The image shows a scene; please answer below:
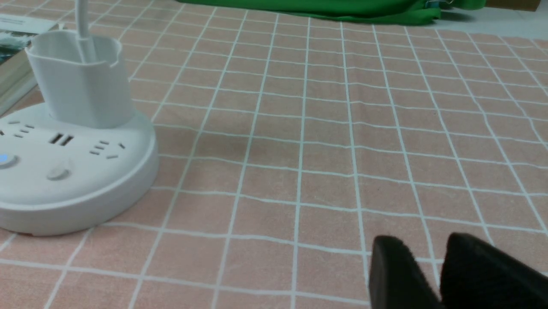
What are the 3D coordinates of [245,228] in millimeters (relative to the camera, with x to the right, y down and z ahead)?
(-20, 49, 273)

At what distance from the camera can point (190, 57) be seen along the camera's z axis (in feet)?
1.45

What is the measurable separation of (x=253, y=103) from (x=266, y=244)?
0.17 metres

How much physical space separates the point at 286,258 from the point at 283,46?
12.01 inches

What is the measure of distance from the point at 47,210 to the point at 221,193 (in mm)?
114

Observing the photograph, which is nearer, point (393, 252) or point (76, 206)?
point (393, 252)

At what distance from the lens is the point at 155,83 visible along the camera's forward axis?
39.7 cm

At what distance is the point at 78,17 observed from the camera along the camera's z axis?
0.823 feet

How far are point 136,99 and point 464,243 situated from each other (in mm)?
332

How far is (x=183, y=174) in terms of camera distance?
306 mm

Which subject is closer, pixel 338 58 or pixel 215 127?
pixel 215 127

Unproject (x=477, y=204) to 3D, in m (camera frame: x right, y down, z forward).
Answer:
(0.161, 0.036, 0.309)

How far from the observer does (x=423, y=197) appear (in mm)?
310

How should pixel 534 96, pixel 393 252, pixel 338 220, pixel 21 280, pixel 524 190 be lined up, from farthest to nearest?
pixel 534 96, pixel 524 190, pixel 338 220, pixel 21 280, pixel 393 252

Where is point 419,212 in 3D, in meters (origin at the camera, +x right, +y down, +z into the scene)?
(0.111, 0.041, 0.298)

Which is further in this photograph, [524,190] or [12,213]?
[524,190]

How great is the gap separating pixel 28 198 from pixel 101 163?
47 mm

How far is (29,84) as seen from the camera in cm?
35.6

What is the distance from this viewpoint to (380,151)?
348 mm

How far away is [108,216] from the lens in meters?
0.27

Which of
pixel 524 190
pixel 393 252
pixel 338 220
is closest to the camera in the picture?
pixel 393 252

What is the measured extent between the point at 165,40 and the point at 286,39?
0.487 feet

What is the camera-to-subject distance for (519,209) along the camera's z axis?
1.014ft
